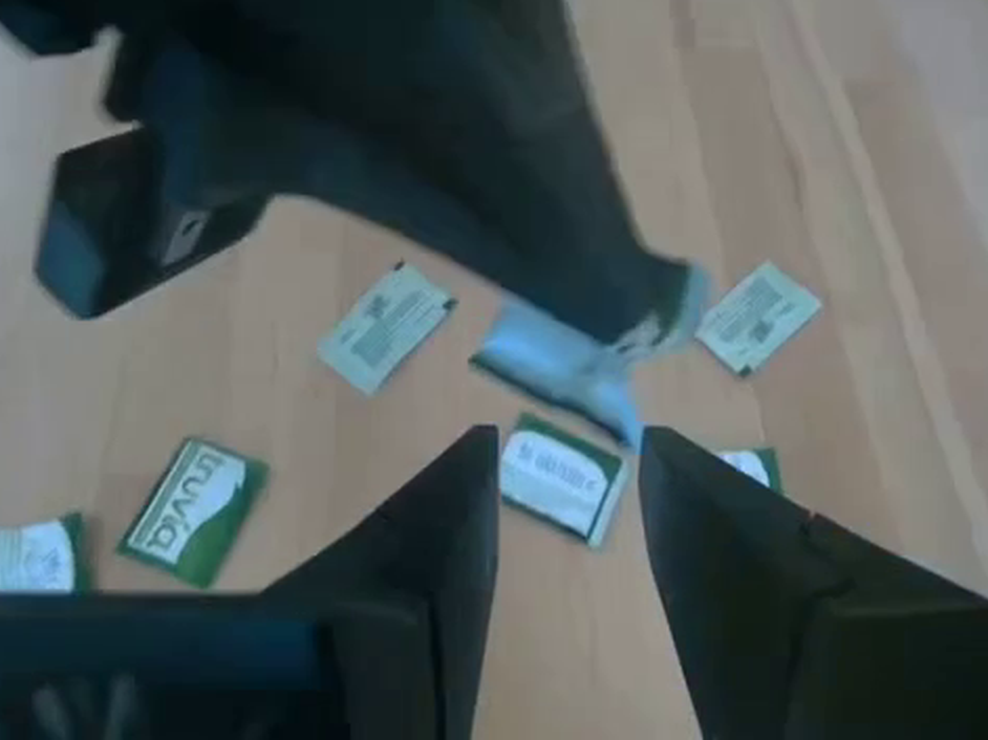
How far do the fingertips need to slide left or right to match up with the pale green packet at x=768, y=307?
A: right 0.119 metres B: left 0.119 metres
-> A: right 0.119 metres
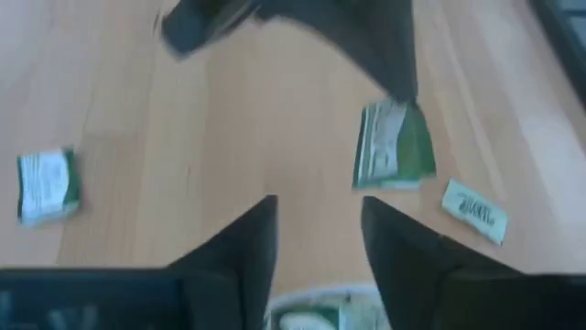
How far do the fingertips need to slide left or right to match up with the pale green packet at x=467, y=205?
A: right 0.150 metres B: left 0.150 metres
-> A: right 0.150 metres
